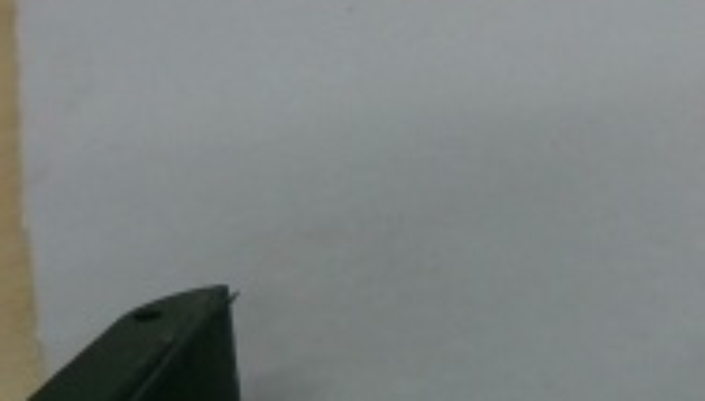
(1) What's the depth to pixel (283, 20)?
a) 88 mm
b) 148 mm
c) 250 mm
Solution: b) 148 mm
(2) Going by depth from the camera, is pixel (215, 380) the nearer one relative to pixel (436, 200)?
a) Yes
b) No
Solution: a) Yes
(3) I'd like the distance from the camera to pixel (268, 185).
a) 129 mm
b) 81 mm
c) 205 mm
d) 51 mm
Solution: a) 129 mm
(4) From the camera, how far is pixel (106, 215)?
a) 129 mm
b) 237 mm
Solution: a) 129 mm
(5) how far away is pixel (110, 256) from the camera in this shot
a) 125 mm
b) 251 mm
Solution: a) 125 mm
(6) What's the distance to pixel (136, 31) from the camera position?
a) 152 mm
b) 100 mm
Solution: a) 152 mm
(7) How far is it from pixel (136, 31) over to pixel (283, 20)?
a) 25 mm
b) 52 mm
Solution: a) 25 mm
